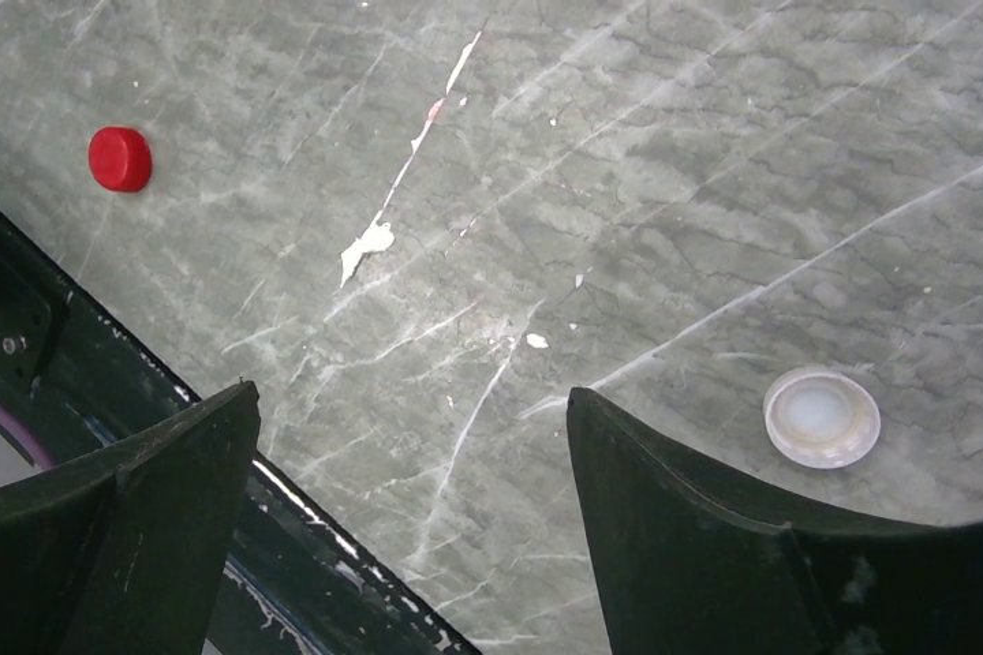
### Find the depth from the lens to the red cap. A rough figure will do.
11 in

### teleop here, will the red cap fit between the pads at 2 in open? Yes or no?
yes

